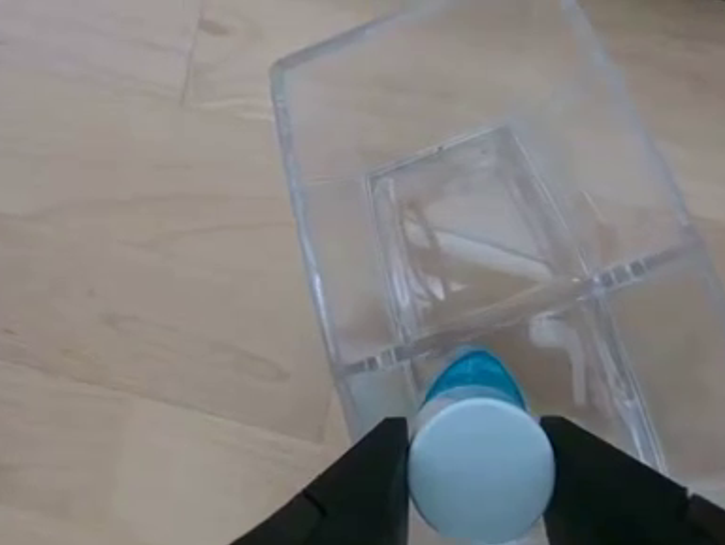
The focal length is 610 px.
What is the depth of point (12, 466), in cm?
18.9
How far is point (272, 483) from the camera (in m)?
0.18
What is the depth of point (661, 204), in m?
0.17
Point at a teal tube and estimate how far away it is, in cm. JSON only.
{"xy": [479, 457], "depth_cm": 8.9}
